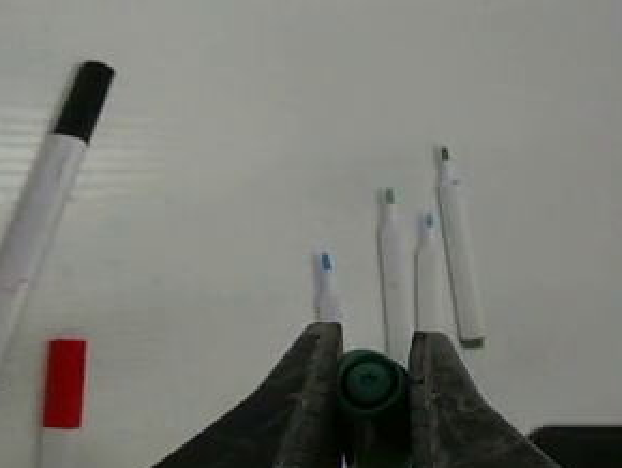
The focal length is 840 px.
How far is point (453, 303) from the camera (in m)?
0.460
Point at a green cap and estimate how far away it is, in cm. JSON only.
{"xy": [374, 383], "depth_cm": 13.3}
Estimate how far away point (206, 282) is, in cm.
33.8
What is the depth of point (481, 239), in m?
0.480
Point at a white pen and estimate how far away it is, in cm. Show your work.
Pixel: (451, 185)
Endpoints: (443, 147), (474, 346)
Size in pixels = sqrt((474 - 443)**2 + (346 - 147)**2) = 201 px
Physical size ~ 11.0 cm
Depth = focal length * physical size / size in pixels = 840 * 11.0 / 201 = 46.0 cm
